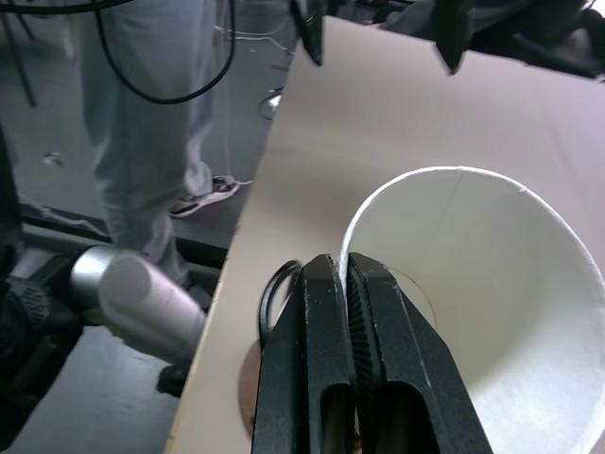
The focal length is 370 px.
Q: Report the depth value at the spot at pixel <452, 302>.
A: Measured from the camera, the spot at pixel <452, 302> is 13.9 centimeters away.
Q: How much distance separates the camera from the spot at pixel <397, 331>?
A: From the viewpoint of this photo, the spot at pixel <397, 331> is 6.4 centimeters away.
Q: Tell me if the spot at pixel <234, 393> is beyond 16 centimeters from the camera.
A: Yep.
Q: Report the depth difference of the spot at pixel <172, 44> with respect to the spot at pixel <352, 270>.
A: The depth of the spot at pixel <172, 44> exceeds that of the spot at pixel <352, 270> by 50.8 centimeters.
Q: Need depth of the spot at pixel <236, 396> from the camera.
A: The distance from the camera to the spot at pixel <236, 396> is 26.2 centimeters.
